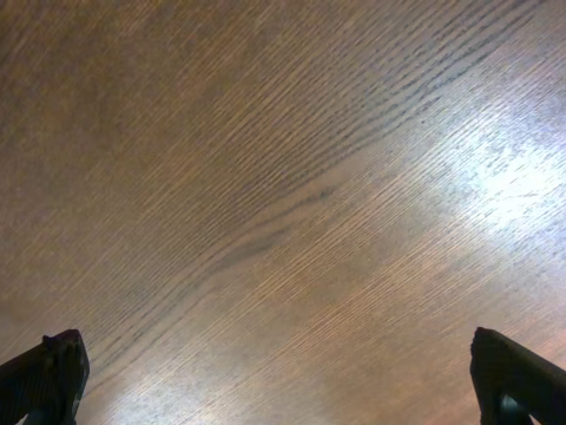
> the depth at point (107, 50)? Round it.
19 centimeters
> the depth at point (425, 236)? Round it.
25 centimeters
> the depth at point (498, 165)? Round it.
23 centimeters
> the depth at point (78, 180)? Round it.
21 centimeters
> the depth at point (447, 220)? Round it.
25 centimeters
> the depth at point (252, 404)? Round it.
30 centimeters
